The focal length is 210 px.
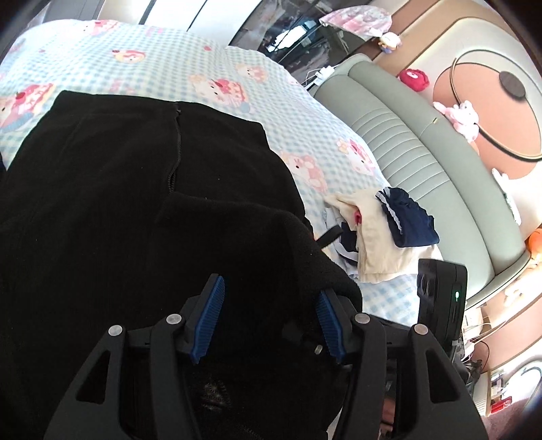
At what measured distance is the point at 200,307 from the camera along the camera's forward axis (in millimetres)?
82

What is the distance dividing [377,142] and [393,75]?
2.384 feet

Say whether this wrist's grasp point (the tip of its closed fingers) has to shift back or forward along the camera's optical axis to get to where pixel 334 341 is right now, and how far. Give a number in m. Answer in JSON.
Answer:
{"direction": "back", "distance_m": 0.061}

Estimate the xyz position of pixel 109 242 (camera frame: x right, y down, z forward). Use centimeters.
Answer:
(-16.0, 1.9, 16.5)

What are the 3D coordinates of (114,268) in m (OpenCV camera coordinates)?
(-0.148, 0.043, 0.158)

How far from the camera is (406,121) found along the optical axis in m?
0.875

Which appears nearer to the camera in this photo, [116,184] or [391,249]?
[116,184]

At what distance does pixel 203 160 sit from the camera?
29.9 centimetres

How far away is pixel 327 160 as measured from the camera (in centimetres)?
57.5

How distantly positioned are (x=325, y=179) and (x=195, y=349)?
51.3 cm

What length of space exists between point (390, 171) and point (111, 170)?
1.030 meters

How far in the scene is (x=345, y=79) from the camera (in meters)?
1.142

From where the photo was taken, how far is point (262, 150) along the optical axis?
40.4 centimetres

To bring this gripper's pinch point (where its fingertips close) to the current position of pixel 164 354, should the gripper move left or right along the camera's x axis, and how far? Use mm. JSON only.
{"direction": "left", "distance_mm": 34}

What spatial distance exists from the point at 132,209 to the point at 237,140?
0.253 metres

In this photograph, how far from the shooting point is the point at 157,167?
0.236 m

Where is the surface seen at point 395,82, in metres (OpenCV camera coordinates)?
(0.826, -0.917, 0.917)

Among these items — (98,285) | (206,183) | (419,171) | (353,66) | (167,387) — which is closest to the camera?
(167,387)

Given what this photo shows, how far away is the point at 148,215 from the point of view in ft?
0.662

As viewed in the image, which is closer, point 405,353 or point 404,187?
point 405,353

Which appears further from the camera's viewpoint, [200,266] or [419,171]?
[419,171]

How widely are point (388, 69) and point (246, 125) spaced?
145.6 cm

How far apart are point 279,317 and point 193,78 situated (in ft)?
2.021

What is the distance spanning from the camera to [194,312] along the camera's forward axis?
3.11 inches

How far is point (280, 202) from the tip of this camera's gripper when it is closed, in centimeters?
21.8

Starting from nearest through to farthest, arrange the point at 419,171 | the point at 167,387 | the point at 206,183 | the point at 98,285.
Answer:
the point at 167,387, the point at 98,285, the point at 206,183, the point at 419,171

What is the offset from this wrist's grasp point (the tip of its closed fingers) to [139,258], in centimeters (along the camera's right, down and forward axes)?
(-12.8, 0.0, 4.6)
